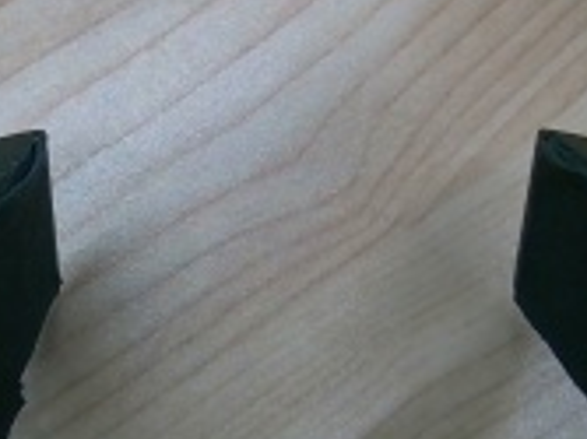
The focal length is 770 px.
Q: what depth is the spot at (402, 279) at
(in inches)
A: Estimated at 4.3in.
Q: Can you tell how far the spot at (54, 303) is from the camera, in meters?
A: It's about 0.104m away.
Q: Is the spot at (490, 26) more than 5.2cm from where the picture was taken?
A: yes
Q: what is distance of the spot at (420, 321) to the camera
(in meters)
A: It's 0.108m away.
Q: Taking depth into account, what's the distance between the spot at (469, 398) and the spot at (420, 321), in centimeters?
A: Close to 1.2cm.
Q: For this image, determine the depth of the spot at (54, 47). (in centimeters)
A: Close to 11.9cm.
